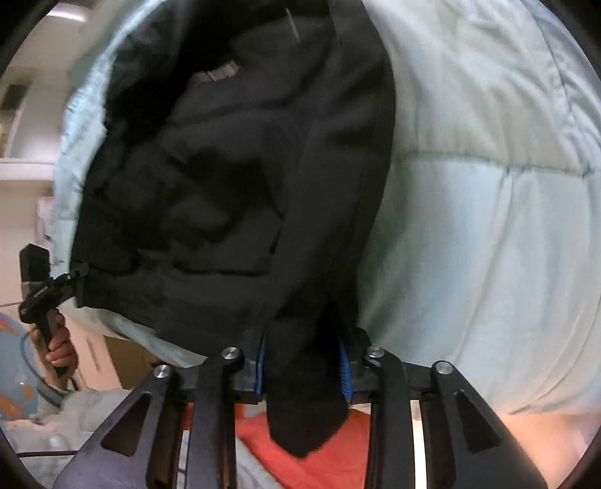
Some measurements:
i need the depth for the mint quilt at pixel (488,226)
Answer "none" if you can't see it. -> 108 mm
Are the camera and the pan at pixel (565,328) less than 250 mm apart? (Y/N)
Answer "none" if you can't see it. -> none
Does the spot at pixel (409,171) sit beyond the 200 mm mark from the camera? (Y/N) -> N
Give an estimate of the distance between the spot at pixel (302,277) and the spot at pixel (274,74). -> 156 mm
What's the camera depth reading for the jacket at pixel (225,181)? Answer "none" if you can't see it. -> 153 mm
